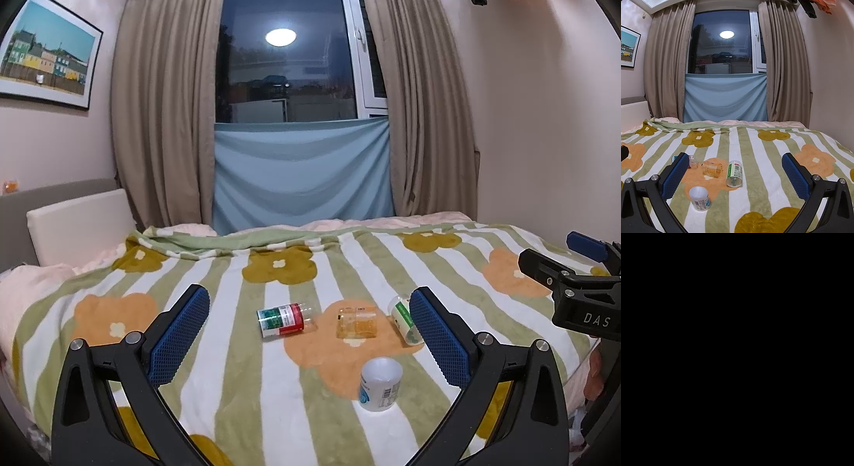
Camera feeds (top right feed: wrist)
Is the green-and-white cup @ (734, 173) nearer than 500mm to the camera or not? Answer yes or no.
Yes
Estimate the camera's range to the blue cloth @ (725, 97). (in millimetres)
Roughly 1330mm
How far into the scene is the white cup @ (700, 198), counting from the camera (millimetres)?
Roughly 237mm
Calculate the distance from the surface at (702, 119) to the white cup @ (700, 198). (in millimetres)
Roughly 1191mm
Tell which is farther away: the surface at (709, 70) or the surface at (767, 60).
The surface at (709, 70)
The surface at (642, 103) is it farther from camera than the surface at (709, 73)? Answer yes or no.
No
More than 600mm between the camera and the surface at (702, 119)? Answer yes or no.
Yes
